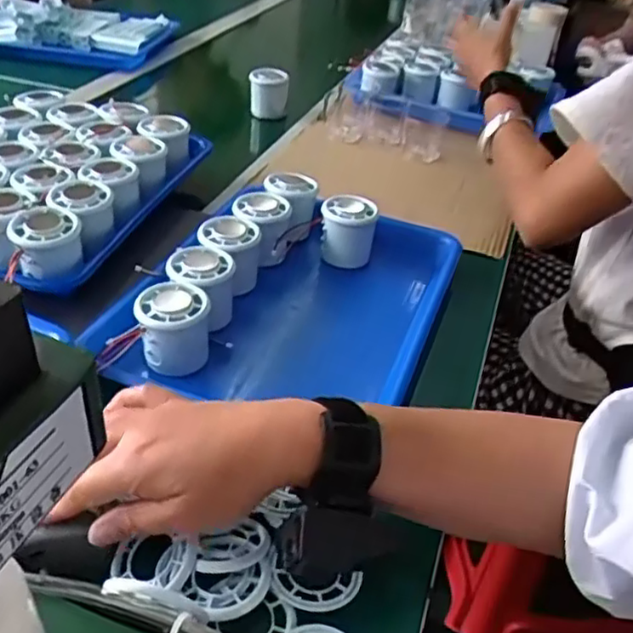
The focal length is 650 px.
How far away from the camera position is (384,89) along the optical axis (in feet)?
3.357

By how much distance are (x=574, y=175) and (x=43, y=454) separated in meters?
0.600

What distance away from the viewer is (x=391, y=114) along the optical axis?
1.029 meters

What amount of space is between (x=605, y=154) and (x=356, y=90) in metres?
0.477

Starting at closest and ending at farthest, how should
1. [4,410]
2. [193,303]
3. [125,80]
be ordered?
[4,410] → [193,303] → [125,80]

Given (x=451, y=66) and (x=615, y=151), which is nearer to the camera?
(x=615, y=151)

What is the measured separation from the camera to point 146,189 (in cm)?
66.8

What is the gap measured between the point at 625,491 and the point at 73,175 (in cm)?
53.6

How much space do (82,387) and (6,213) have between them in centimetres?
43.9

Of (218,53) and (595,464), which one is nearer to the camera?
(595,464)

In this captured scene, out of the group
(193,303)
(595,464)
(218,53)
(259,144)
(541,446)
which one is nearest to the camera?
(595,464)

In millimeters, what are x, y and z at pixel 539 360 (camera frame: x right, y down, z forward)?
(281, 55, 820)

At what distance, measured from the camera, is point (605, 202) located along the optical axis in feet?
2.098

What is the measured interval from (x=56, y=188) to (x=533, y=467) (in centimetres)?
47.1

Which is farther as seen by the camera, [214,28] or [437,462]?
[214,28]

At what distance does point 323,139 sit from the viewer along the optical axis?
0.925 meters

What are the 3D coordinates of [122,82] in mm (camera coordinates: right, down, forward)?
(-328, -397, 1105)

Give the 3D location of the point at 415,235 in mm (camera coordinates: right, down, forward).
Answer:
(108, -88, 709)

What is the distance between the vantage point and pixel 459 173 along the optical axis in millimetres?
957

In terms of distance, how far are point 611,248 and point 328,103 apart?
44.0 cm

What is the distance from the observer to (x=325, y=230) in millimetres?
667

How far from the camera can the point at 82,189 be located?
0.595 m

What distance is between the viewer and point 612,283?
0.766 m
